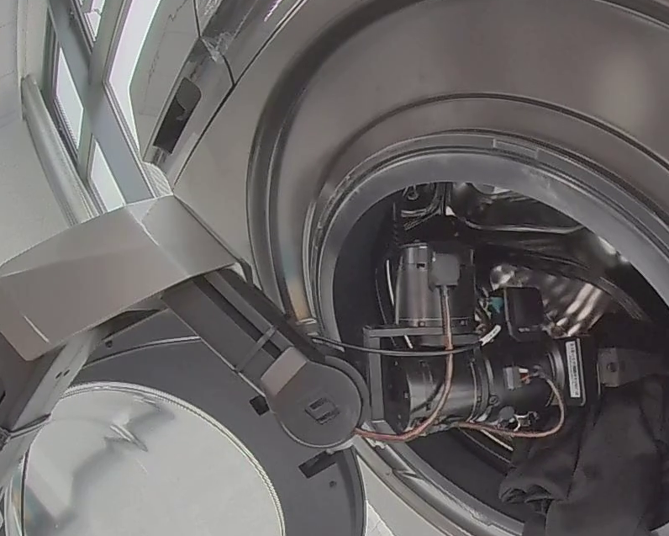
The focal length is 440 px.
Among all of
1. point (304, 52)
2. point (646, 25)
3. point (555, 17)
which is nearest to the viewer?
point (646, 25)

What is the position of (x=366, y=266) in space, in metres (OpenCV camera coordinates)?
(0.024, -0.002, 0.348)

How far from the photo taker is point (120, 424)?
1.255ft

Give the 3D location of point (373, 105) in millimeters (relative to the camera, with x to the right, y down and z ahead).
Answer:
(16, -81, 222)

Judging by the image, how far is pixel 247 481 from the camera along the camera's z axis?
0.390 metres

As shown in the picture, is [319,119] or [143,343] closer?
[319,119]

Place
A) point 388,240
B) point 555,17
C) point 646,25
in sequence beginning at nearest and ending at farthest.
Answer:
1. point 646,25
2. point 555,17
3. point 388,240

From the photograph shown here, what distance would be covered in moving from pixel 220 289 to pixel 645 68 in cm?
23.5

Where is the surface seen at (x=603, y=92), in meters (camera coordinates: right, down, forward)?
(0.087, -0.068, 0.134)

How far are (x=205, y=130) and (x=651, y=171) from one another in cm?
30.8

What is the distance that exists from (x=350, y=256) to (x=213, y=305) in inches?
3.93

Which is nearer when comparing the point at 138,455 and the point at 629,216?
the point at 629,216

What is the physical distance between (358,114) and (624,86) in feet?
0.443

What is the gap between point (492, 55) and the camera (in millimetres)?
162

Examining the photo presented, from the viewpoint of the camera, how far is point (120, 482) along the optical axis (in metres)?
0.376

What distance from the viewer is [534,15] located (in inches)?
5.57

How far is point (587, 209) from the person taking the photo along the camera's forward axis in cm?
15.3

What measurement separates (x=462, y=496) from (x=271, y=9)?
381 mm

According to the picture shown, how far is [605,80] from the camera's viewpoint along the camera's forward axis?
0.131m

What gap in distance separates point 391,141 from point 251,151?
0.125 m

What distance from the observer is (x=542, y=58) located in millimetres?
146

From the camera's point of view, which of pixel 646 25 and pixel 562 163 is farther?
pixel 562 163

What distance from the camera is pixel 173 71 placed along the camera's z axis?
0.339 meters
